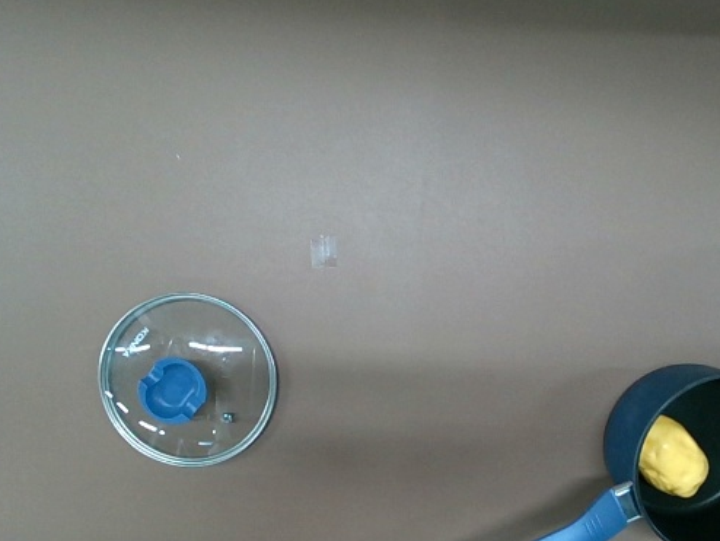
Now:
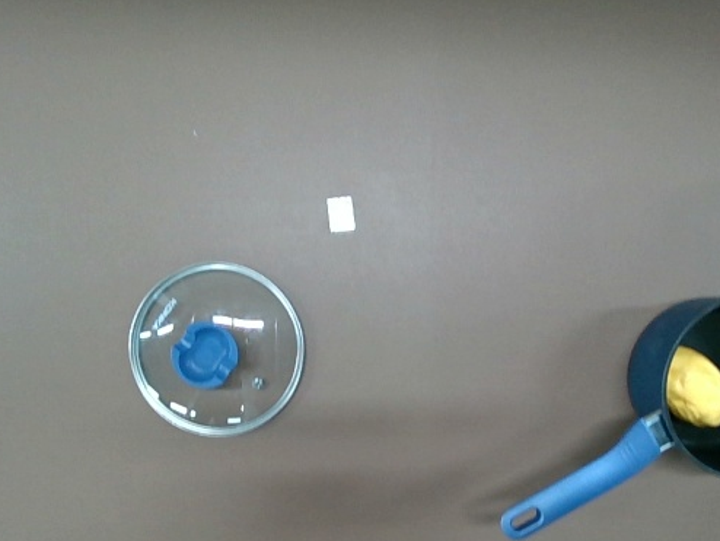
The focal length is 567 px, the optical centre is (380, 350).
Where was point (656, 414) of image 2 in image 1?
[627, 486]
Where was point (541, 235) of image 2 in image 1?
[528, 288]
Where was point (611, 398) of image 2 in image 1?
[587, 458]
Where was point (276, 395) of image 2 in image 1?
[244, 432]
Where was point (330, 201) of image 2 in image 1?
[313, 238]
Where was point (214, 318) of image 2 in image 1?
[187, 348]
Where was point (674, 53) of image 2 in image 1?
[682, 109]
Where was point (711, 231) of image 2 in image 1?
[704, 296]
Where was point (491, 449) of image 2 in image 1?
[460, 500]
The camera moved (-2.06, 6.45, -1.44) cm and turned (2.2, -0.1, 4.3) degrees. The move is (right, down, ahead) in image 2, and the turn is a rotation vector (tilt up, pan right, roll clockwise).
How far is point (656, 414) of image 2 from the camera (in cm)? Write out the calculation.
Match in image 1: (627, 486)
Lens distortion: small
With the camera's turn undone = (627, 486) rotated by (-2.2, 0.1, -4.3) degrees = (641, 490)
Parallax in y = 490 - 414 = 76 px
Pixels from centre = 490 - 350 = 140 px
Depth = (focal length × move down - pixels from centre × move ahead) / parallax = (567 × 6.45 - 140 × (-1.44)) / 76 = (3657.15 - (-201.6)) / 76 = 3858.75 / 76 = 50.8 cm
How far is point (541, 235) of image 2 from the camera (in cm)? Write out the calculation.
Match in image 1: (528, 288)
Lens distortion: small
With the camera's turn undone = (528, 288) rotated by (-2.2, 0.1, -4.3) degrees = (524, 299)
Parallax in y = 299 - 235 = 64 px
Pixels from centre = 299 - 350 = -51 px
Depth = (focal length × move down - pixels from centre × move ahead) / parallax = (567 × 6.45 - (-51) × (-1.44)) / 64 = (3657.15 - 73.44) / 64 = 3583.71 / 64 = 56.0 cm
